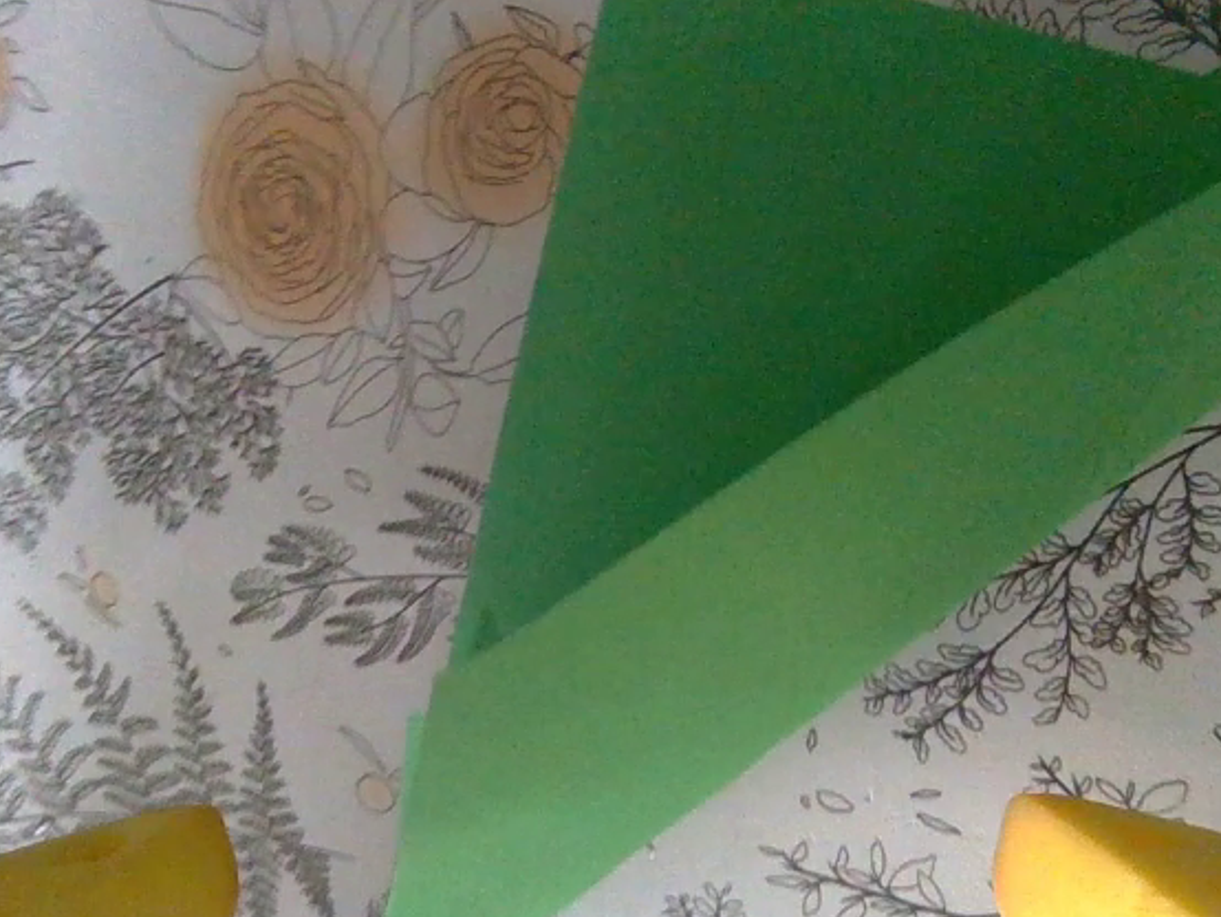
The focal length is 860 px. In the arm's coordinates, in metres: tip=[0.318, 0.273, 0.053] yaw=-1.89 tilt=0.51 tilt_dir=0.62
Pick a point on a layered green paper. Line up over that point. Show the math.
Layered green paper: pixel (816, 181)
Spot straight below the gripper: (715, 728)
Offset right in the image: about 0.014 m
Offset up in the image: about 0.075 m
Image right, in the arm's axes = (cos(yaw), sin(yaw)) = (cos(-1.89), sin(-1.89)) = (-0.314, -0.949)
Image up, in the arm's axes = (-sin(yaw), cos(yaw)) = (0.949, -0.314)
Move = offset right * image right + offset up * image up = 0.014 * (-0.314, -0.949) + 0.075 * (0.949, -0.314) = (0.067, -0.037) m
New position = tip + move = (0.318, 0.273) + (0.067, -0.037) = (0.385, 0.236) m
Length of the move = sqrt(0.067^2 + (-0.037)^2) = 0.077 m
Lined up to begin with (within 0.02 m)? 0.077 >= 0.02, so no
